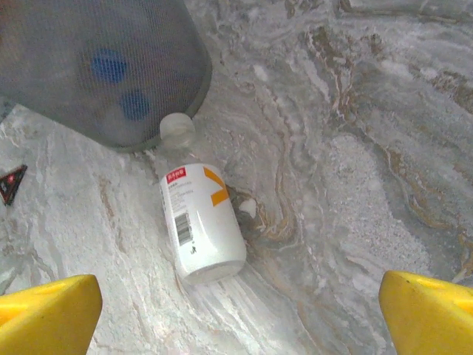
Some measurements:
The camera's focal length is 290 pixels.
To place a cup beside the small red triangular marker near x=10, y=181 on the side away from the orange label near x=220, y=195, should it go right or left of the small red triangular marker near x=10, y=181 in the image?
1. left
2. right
1
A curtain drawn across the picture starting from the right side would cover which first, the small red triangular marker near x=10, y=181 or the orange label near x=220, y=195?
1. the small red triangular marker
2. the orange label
2
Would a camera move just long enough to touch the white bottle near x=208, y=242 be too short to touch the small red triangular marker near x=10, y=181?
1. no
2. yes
2
